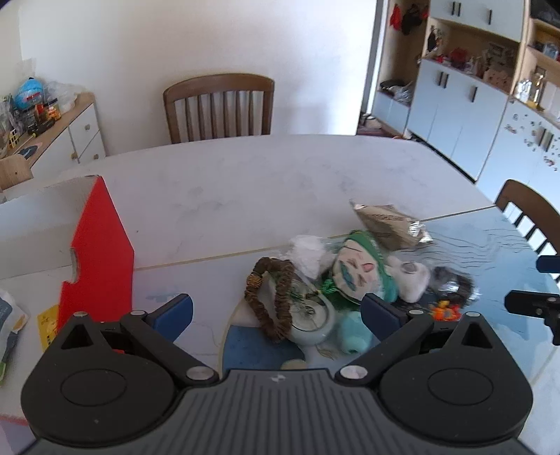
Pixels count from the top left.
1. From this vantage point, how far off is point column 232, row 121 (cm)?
~104.1 centimeters.
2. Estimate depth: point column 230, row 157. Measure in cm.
~43.4 centimeters.
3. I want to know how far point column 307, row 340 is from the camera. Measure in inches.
~8.0 inches.
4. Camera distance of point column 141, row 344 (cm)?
~7.0 centimeters.
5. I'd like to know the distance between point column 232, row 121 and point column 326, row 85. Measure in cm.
~48.6 centimeters.
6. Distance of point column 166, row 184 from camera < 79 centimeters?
Yes.
